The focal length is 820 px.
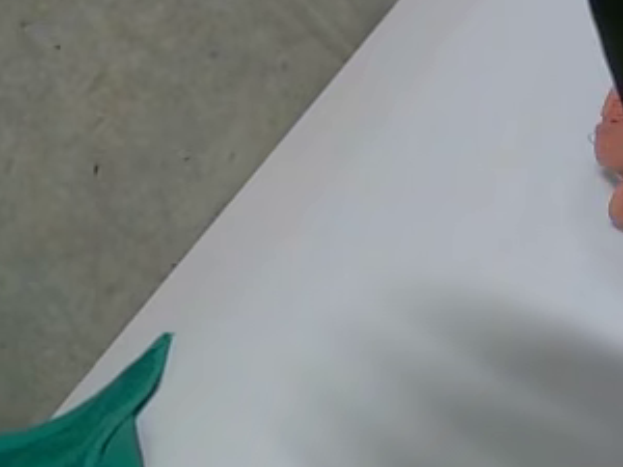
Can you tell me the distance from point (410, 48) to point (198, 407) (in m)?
0.286

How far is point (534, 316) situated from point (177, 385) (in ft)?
0.847

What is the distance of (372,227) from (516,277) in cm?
12.6

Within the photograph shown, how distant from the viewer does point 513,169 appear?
348mm

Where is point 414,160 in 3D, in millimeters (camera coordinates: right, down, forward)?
(52, -38, 430)

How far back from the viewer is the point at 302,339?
0.392 metres

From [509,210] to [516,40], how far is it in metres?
0.139

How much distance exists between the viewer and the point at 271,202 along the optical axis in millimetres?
577

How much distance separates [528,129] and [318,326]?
12.9 centimetres

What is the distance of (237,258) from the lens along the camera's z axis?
0.552 meters

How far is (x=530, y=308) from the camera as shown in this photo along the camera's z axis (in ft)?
0.922

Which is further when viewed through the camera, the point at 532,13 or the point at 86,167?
the point at 86,167

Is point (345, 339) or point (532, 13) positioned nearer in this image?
point (345, 339)

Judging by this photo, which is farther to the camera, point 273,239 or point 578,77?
point 273,239

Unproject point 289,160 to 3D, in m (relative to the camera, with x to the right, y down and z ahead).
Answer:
(-0.017, -0.054, 0.609)

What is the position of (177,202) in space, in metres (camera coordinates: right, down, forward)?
(-0.109, -0.025, 0.652)

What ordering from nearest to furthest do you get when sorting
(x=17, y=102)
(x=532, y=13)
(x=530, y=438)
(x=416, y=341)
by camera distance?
(x=530, y=438) → (x=416, y=341) → (x=532, y=13) → (x=17, y=102)

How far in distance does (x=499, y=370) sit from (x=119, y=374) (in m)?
0.352

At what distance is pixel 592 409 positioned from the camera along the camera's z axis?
233mm

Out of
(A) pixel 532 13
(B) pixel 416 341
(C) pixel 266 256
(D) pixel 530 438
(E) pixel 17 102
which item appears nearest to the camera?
(D) pixel 530 438

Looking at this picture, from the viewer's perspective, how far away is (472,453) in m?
0.255

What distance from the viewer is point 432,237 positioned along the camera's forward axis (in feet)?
1.184

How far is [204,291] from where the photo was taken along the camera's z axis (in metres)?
0.555
